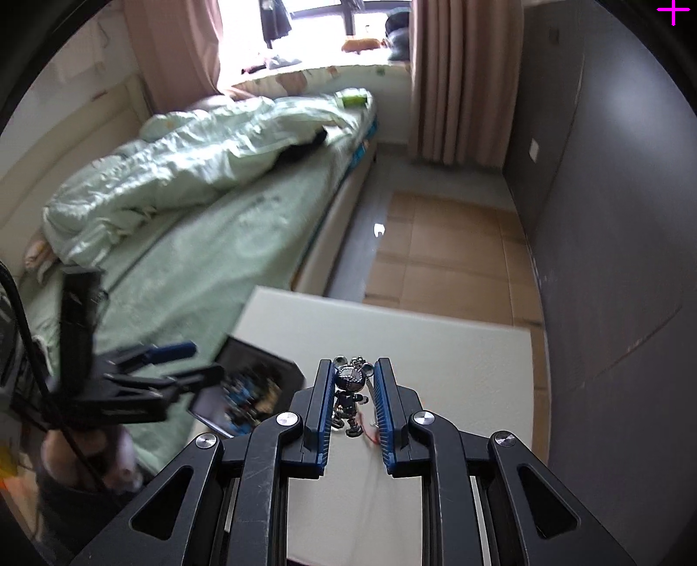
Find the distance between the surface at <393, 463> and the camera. about 6.6 cm
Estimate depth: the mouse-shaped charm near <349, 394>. about 12.2 cm
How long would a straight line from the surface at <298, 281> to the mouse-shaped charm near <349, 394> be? about 55.4 cm
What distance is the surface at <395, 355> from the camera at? about 34.3 cm
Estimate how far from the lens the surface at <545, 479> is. about 4.3 cm
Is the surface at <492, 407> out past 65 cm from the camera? no
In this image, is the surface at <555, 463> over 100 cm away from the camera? no
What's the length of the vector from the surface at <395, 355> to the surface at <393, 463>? about 28.2 cm
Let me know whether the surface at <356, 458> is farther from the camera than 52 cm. no
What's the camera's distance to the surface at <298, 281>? about 65.2 cm
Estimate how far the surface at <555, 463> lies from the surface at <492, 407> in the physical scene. about 54.5 cm
